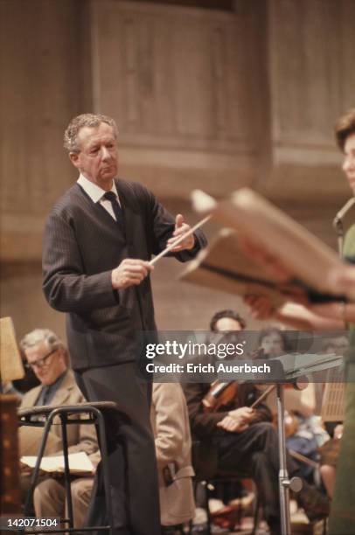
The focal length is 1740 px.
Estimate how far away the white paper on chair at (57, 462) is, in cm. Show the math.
Endpoints: (20, 463), (92, 463)
Physical span ≈ 33.2 cm
Apparent span = 92 − 20 = 72 px
Distance = focal length × physical span ÷ apparent span = 1740 × 33.2 ÷ 72 = 802.3 cm
